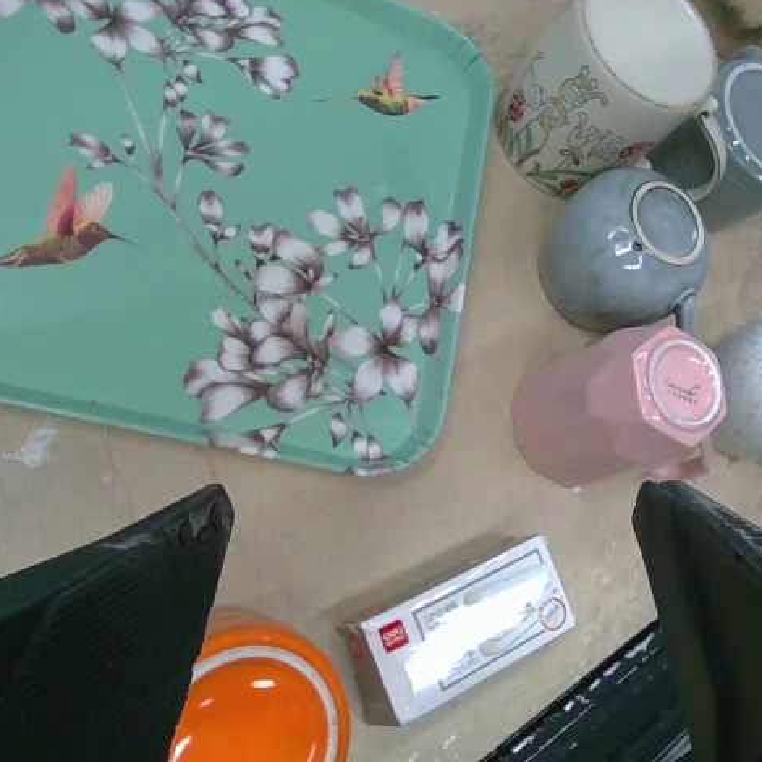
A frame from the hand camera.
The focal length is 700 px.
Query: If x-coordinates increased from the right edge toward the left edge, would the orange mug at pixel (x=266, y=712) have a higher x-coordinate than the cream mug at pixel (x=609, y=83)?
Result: Yes
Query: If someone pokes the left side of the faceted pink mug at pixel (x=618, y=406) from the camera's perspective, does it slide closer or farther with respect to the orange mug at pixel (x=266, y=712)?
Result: Farther
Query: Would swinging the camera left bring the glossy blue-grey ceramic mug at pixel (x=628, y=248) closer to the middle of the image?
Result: No
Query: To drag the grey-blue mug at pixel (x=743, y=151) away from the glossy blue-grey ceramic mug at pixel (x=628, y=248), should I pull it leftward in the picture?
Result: No
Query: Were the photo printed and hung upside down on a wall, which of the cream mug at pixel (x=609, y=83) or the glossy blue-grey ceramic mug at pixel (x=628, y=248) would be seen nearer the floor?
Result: The cream mug
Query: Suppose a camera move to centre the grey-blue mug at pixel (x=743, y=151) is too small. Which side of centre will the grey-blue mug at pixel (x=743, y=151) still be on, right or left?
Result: Right
